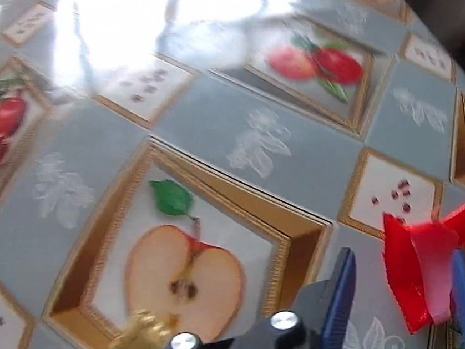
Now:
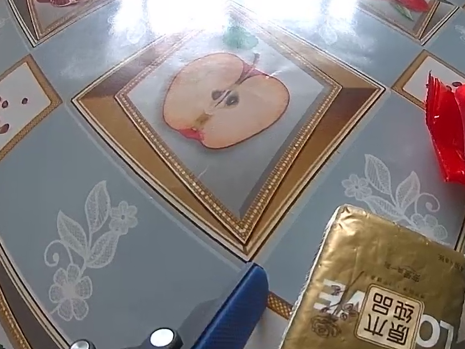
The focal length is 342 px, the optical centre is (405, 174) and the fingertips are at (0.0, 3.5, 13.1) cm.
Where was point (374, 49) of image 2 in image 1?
[312, 167]
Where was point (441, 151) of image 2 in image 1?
[401, 299]
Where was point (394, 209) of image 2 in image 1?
out of view
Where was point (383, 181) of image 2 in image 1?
[350, 337]
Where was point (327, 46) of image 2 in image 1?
[263, 182]
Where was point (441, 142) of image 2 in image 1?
[400, 289]
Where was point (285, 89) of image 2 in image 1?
[235, 260]
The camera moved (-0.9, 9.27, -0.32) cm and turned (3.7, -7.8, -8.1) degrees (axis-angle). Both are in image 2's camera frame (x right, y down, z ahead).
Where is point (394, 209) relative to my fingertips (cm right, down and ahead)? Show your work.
Match in image 1: out of view, so can't triangulate
Estimated depth: about 16.2 cm
Right of the camera = (x - centre x) * depth / focal length = (394 - 405) * 16.2 / 342 = -0.5 cm
Down from the camera = (y - centre y) * depth / focal length = (209 - 174) * 16.2 / 342 = 1.7 cm
Offset = (right, down, depth) - fingertips = (-0.5, 1.7, 16.2) - (0.0, 3.5, 13.1) = (-0.5, -1.8, 3.1) cm
Between the fingers? no
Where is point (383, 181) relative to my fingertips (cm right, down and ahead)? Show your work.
Match in image 1: (350, 337)
Lens distortion: too large to triangulate
Estimated depth: about 16.9 cm
Right of the camera = (x - centre x) * depth / focal length = (383 - 405) * 16.9 / 342 = -1.1 cm
Down from the camera = (y - centre y) * depth / focal length = (181 - 174) * 16.9 / 342 = 0.3 cm
Offset = (right, down, depth) - fingertips = (-1.1, 0.3, 16.9) - (0.0, 3.5, 13.1) = (-1.1, -3.2, 3.8) cm
Between the fingers? no
